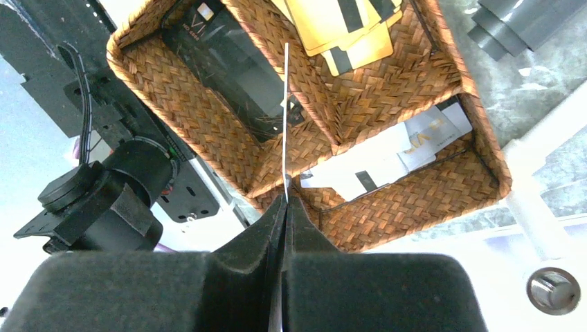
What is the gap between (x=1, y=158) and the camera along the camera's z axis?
0.36 metres

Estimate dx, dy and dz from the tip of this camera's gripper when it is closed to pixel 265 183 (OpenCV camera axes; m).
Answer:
(-0.023, -0.002, 0.108)

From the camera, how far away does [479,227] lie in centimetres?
36.5

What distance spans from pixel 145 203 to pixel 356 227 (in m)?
0.21

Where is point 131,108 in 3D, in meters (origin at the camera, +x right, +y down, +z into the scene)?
(-0.168, -0.057, 0.300)

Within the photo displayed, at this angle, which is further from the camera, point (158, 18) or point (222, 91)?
point (222, 91)

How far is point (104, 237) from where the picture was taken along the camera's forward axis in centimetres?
21.3

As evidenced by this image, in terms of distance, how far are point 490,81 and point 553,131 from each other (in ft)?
0.22

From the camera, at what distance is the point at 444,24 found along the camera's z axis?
0.545 feet

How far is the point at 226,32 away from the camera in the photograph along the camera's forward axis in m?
0.25

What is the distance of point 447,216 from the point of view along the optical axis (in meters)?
0.25

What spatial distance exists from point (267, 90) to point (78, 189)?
0.555 ft

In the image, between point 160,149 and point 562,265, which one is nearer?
point 562,265

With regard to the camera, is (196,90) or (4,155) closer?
(196,90)

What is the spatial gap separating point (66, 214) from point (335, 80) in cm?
23.0

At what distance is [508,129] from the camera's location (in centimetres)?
28.4

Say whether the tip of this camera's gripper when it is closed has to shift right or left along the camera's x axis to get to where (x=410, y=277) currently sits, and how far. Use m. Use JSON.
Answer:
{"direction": "right", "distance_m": 0.018}

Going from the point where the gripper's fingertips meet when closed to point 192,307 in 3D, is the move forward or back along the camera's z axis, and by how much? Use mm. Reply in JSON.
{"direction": "back", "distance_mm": 119}

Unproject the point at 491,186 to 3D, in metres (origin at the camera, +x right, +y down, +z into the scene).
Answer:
(0.159, 0.018, 0.246)

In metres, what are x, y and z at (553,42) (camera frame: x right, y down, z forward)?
(0.203, -0.097, 0.237)

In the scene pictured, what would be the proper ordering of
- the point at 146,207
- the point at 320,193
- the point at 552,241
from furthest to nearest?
the point at 320,193 → the point at 146,207 → the point at 552,241

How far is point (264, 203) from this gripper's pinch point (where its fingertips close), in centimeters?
12.9

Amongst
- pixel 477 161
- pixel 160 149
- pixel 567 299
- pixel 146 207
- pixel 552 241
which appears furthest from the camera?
pixel 160 149

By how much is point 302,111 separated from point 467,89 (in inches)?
5.76

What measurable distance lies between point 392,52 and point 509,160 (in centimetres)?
15.2

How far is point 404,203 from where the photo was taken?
0.30 m

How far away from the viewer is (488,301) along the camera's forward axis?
1.179ft
